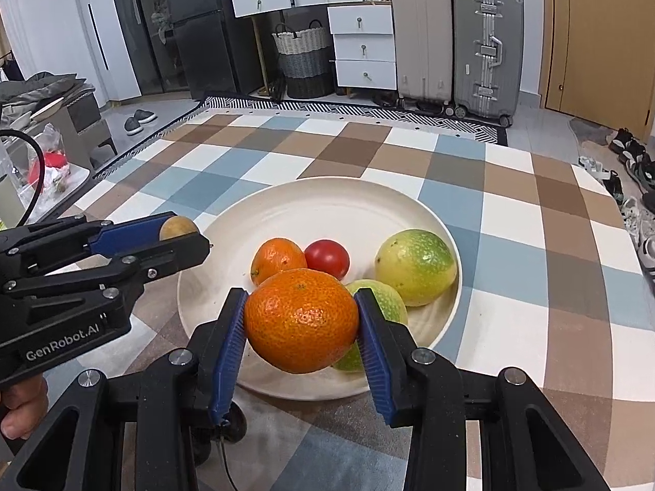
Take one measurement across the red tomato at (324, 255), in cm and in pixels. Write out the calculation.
True span ~ 3.5 cm
Opposite edges: (305, 248), (350, 265)
Span in pixels = sqrt((350 - 305)**2 + (265 - 248)**2) = 48 px
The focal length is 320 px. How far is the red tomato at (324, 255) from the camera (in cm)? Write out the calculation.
Depth = focal length * true span / span in pixels = 320 * 3.5 / 48 = 23.3 cm
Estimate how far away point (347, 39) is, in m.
2.017
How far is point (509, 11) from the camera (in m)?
1.307
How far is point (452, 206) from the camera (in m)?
0.300
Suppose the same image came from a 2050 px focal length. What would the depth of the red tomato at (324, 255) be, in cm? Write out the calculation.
Depth = focal length * true span / span in pixels = 2050 * 3.5 / 48 = 149.5 cm
